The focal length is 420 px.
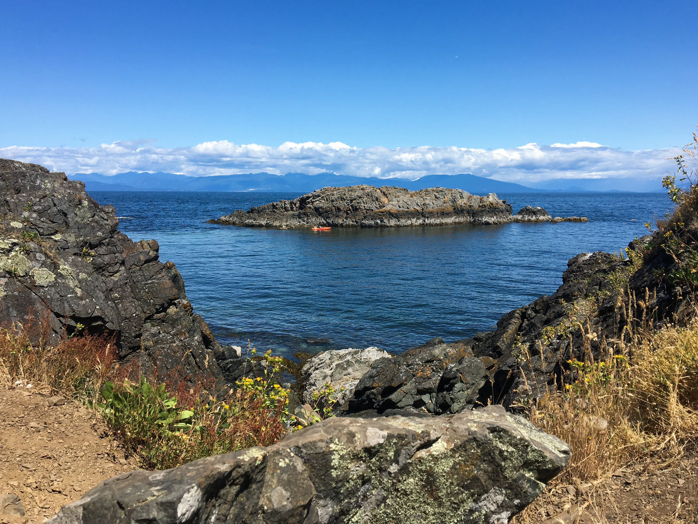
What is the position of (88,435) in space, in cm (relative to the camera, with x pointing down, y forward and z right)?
(180, 430, -270)

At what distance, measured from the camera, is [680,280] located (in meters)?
8.06

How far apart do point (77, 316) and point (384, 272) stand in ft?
106

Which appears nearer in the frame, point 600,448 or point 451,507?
point 451,507

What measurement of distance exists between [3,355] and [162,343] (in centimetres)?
599

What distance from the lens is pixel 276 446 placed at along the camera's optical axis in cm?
299

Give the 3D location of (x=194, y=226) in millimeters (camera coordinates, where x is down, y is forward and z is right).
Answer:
(-6852, 79688, -29576)

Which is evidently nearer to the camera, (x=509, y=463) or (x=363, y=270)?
(x=509, y=463)

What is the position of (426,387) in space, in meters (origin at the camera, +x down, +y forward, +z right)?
(3.46, 11.46, 2.14)

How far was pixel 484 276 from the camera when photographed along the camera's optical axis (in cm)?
3722

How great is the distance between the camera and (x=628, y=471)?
4.09 m

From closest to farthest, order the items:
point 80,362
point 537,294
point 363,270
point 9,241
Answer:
1. point 80,362
2. point 9,241
3. point 537,294
4. point 363,270

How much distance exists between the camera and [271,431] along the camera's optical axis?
4.35m

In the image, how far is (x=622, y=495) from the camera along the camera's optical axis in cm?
382

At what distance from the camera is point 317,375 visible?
16312mm

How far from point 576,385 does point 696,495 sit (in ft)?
5.63

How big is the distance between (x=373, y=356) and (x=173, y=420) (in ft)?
44.2

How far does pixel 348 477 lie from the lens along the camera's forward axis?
3.08 m

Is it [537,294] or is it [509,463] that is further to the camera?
[537,294]

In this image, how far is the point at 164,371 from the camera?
1078 cm

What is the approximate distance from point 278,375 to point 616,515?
13.3 m

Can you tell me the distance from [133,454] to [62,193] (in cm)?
984

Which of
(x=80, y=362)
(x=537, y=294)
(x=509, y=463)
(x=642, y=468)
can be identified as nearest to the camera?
(x=509, y=463)
